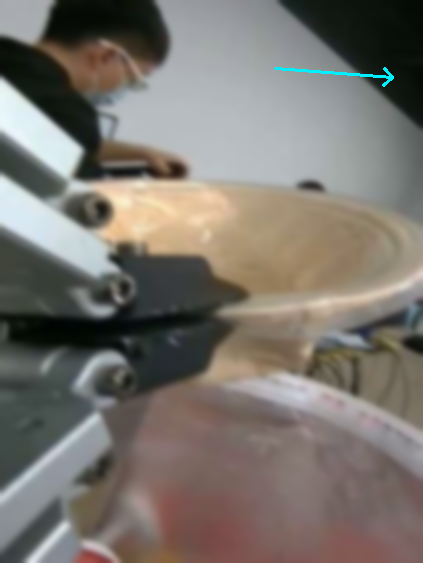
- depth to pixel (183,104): 3.561 meters
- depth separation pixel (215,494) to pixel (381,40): 4.345 meters
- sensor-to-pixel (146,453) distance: 0.478 meters
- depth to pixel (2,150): 0.073 meters
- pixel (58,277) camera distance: 0.085 meters
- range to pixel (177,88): 3.471 meters
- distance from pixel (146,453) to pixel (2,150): 0.467 meters
